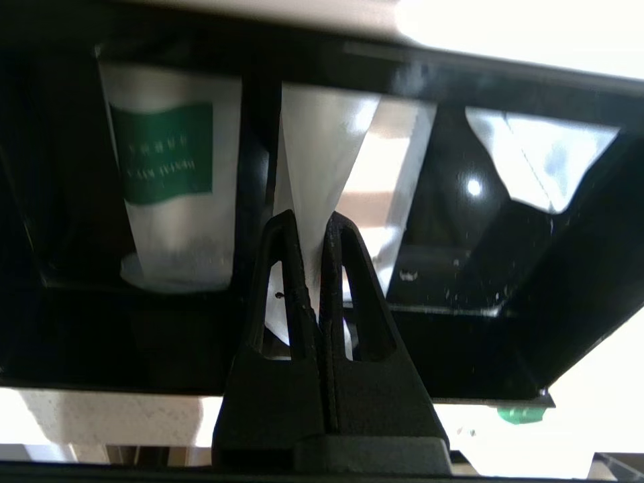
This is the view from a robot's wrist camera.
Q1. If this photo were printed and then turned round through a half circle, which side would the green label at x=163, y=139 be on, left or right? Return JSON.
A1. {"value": "right"}

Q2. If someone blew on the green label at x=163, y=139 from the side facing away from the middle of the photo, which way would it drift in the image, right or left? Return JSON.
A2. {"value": "right"}

